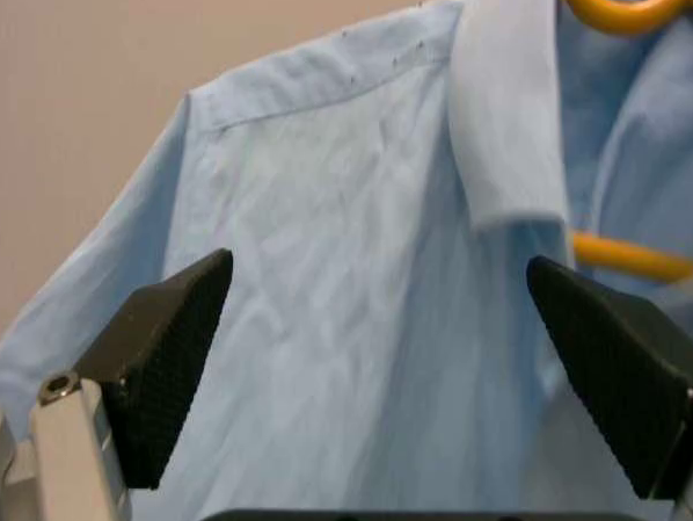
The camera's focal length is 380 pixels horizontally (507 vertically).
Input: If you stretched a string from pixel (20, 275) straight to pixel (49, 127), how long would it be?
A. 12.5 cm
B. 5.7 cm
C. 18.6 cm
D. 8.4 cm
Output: A.
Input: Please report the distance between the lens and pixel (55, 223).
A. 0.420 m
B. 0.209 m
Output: A.
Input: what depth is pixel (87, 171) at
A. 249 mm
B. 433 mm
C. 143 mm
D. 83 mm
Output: B.
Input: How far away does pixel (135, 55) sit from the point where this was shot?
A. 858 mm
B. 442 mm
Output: B.
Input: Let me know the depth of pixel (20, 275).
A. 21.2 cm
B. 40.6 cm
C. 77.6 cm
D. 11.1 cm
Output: B.
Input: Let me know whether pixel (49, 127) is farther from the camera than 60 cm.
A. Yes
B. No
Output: B.
